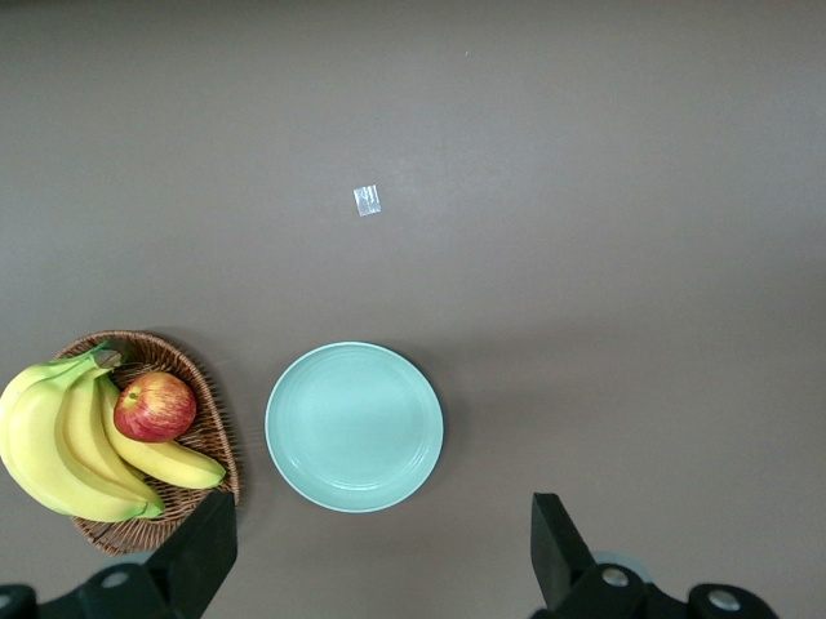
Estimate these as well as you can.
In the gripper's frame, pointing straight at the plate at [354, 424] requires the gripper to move down.
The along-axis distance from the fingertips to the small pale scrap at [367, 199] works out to 15.6 in.
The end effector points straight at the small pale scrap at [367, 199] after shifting 1.8 in left and 6.1 in up.
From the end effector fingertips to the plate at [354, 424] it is 16.6 in.
